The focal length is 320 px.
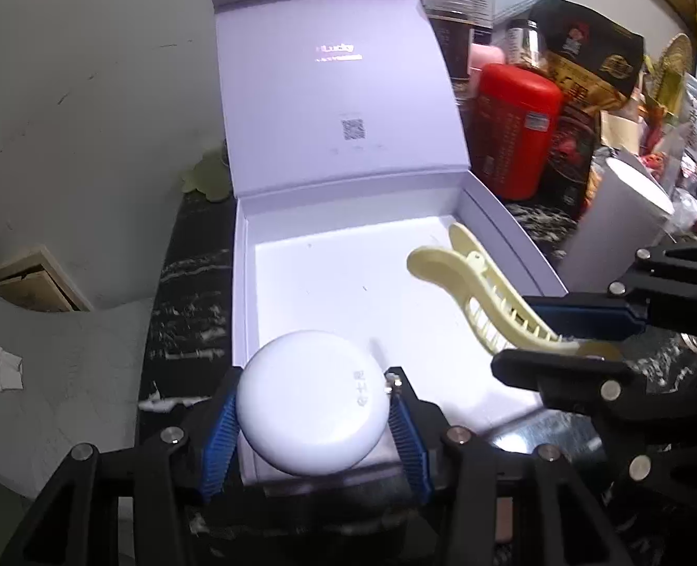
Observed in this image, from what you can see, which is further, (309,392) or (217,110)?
(217,110)

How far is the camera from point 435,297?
0.254 m

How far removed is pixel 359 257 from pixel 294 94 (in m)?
0.159

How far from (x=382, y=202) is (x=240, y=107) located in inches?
6.22

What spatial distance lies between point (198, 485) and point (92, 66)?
0.553 meters

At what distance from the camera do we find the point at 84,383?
45.6 cm

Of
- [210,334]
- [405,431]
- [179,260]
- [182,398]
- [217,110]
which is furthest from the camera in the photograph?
[217,110]

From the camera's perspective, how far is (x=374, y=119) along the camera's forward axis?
26.1 centimetres

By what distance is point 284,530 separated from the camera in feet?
0.478

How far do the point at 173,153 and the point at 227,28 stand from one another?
0.900 feet

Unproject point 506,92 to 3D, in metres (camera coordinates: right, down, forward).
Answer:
(0.169, -0.195, 0.259)

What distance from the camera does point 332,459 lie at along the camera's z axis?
0.081 m

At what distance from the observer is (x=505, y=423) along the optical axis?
7.34 inches

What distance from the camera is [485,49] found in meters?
0.299

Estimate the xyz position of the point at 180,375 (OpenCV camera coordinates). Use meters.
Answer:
(-0.126, 0.071, 0.212)

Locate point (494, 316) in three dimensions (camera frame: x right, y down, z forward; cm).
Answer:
(5.4, 1.2, 10.8)

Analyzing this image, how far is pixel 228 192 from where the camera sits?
1.185 ft

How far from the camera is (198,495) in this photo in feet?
0.187

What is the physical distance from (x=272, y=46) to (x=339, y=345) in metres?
0.284

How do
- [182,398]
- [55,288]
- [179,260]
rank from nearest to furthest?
[182,398] → [179,260] → [55,288]

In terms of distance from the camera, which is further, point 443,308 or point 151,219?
point 151,219

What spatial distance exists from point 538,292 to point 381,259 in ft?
0.451

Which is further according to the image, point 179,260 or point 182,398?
point 179,260
